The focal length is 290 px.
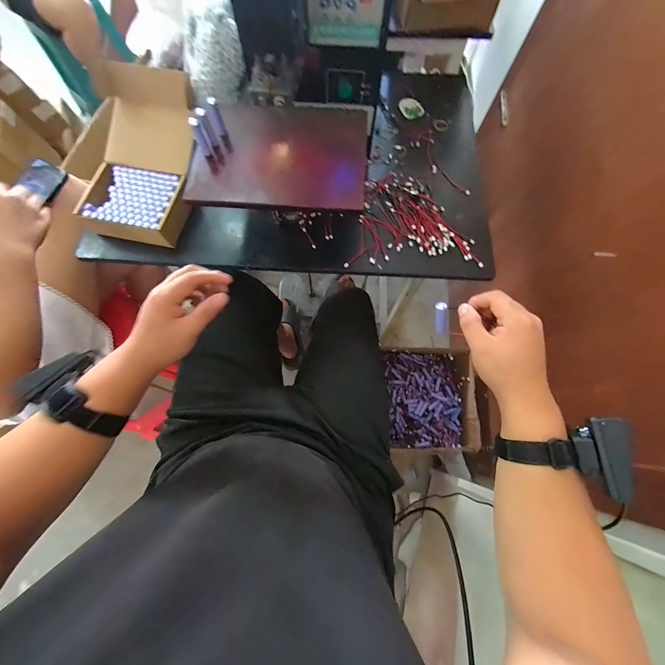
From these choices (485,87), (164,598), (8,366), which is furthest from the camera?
(485,87)

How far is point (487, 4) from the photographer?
0.634 meters

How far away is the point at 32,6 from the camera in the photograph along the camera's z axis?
1.006m

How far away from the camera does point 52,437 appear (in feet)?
0.932

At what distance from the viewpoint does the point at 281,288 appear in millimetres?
1164

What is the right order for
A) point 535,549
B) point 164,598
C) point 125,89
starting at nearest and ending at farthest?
point 164,598 < point 535,549 < point 125,89

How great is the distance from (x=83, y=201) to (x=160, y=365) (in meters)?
0.415

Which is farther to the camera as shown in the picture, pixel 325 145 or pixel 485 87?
pixel 485 87

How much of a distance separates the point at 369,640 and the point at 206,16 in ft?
2.598

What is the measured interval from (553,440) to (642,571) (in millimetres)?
256

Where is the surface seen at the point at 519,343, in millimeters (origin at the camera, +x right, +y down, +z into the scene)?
(194, 12, 296)

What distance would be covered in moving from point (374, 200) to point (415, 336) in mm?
696

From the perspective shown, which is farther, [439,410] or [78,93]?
[78,93]

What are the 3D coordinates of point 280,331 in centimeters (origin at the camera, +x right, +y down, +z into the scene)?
(-17.1, -0.5, 94.6)

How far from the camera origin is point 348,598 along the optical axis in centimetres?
24.1

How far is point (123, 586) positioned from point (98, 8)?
1.924 meters

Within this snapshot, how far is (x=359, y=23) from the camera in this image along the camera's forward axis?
1.371ft

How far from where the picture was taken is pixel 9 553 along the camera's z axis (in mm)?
269

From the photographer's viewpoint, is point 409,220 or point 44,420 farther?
point 409,220

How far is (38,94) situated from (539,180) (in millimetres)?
1908

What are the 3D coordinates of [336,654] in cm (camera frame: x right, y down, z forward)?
(0.3, 22.8, 20.2)

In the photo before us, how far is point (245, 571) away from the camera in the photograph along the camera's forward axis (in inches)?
8.88

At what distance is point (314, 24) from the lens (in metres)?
0.420
